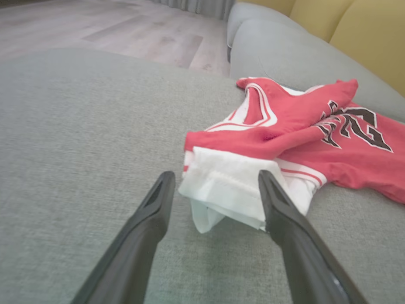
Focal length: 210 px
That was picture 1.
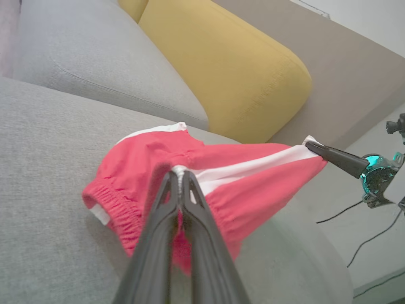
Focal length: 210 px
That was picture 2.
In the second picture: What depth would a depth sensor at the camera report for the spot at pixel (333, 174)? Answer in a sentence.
Relative to the camera, the spot at pixel (333, 174) sits at a depth of 42.4 inches.
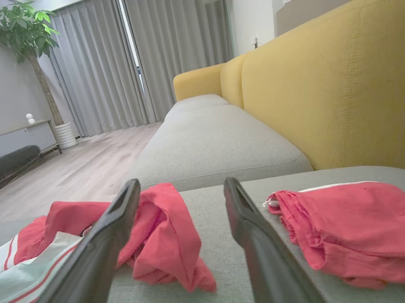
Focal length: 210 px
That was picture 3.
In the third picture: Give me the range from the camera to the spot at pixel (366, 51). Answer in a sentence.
In camera coordinates, the spot at pixel (366, 51) has a depth of 17.5 inches.
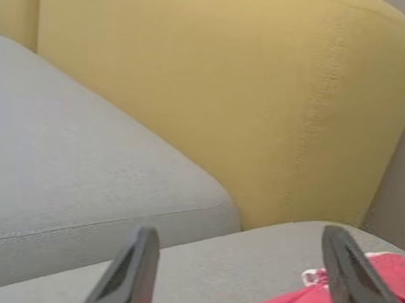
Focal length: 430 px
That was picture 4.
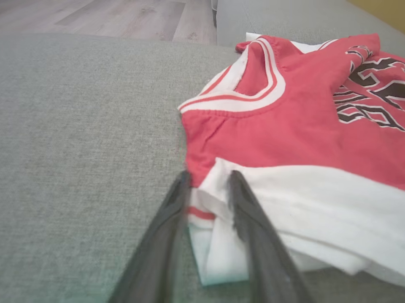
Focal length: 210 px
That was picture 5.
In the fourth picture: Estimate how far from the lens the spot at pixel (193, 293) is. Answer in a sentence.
The spot at pixel (193, 293) lies at roughly 14.3 inches from the camera.
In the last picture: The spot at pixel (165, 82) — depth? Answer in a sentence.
The distance from the camera to the spot at pixel (165, 82) comes out to 7.6 inches.
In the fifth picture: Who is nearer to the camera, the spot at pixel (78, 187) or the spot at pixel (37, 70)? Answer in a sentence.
Of the spot at pixel (78, 187) and the spot at pixel (37, 70), nearest the camera position is the spot at pixel (78, 187).
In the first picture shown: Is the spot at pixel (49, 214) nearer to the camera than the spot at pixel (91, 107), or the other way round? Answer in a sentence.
For the spot at pixel (91, 107) versus the spot at pixel (49, 214), closer to the camera is the spot at pixel (49, 214).
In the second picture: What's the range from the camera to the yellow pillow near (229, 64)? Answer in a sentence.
The estimated depth of the yellow pillow near (229, 64) from the camera is 32.5 inches.
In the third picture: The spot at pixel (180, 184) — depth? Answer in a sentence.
The camera sees the spot at pixel (180, 184) at a depth of 22.1 inches.
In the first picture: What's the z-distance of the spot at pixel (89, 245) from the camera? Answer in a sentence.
The spot at pixel (89, 245) has a depth from the camera of 4.8 inches.
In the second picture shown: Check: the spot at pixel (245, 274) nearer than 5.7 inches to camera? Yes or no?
no
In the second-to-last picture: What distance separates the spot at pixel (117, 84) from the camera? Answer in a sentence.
The picture puts the spot at pixel (117, 84) at a depth of 40.6 inches.
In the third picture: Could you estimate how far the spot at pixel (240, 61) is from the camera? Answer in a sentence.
The spot at pixel (240, 61) appears at a camera distance of 60.4 inches.
